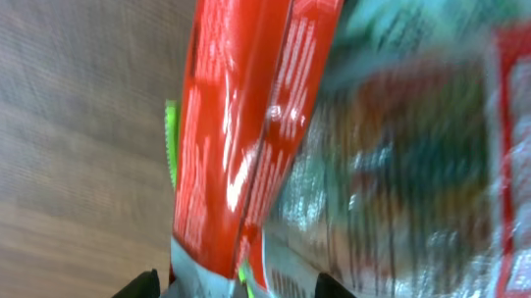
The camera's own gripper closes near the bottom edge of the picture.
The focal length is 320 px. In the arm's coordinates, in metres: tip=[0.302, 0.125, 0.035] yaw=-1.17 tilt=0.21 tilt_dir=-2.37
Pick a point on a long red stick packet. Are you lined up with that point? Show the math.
Long red stick packet: pixel (242, 161)
Going straight down, the gripper lands at: (228, 190)
Offset right in the image ~ 0.002 m
Offset up in the image ~ 0.040 m
Image right, in the arm's axes = (cos(yaw), sin(yaw)) = (cos(-1.17), sin(-1.17)) = (0.390, -0.921)
Image up, in the arm's axes = (-sin(yaw), cos(yaw)) = (0.921, 0.390)
Move = offset right * image right + offset up * image up = 0.002 * (0.390, -0.921) + 0.040 * (0.921, 0.390) = (0.038, 0.014) m
Target = tip + move = (0.302, 0.125) + (0.038, 0.014) = (0.340, 0.139) m
Length of the move = sqrt(0.038**2 + 0.014**2) = 0.040 m
Lined up (within 0.02 m)? 0.040 >= 0.02, so no
